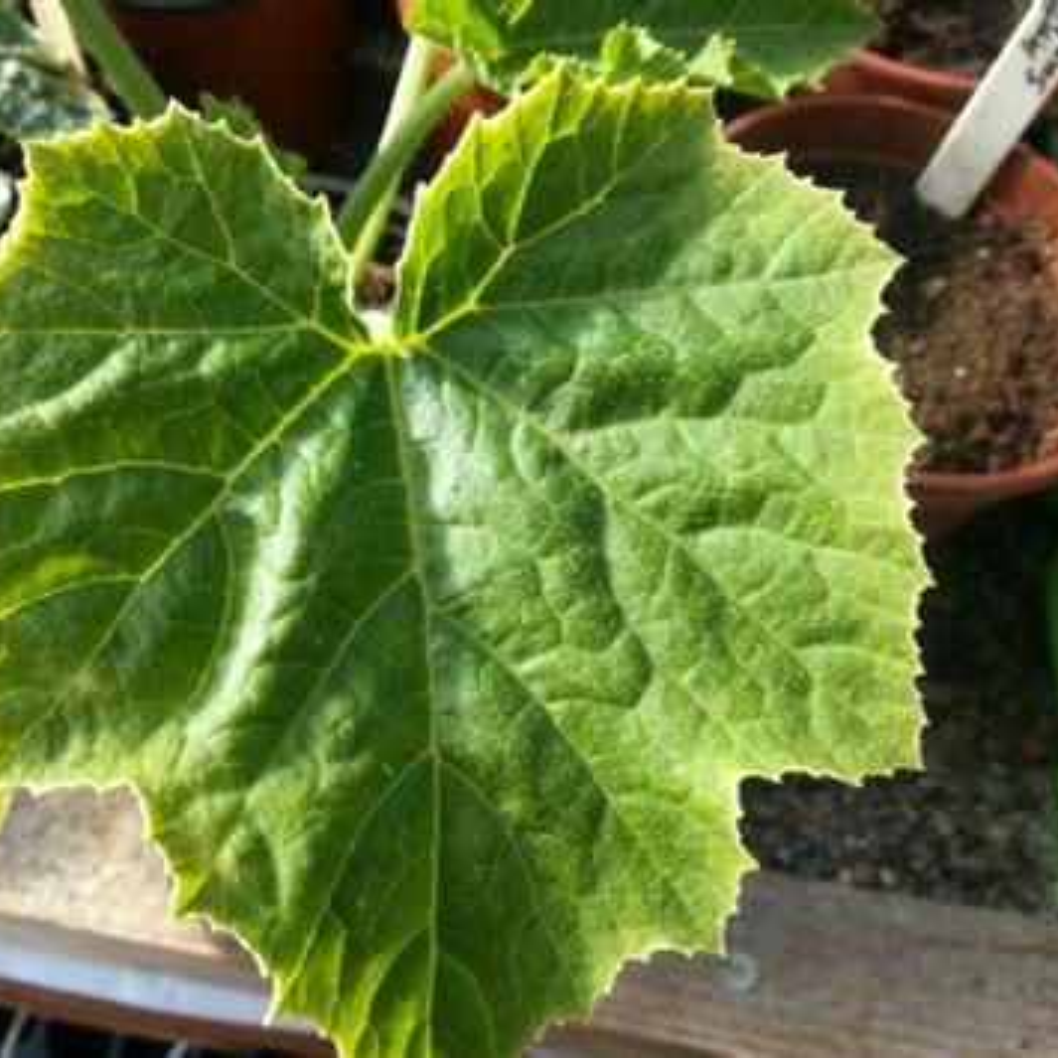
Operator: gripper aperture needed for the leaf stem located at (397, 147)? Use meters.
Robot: I'd say 0.008 meters.
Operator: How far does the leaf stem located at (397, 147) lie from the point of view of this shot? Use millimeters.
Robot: Estimated at 545 millimeters.
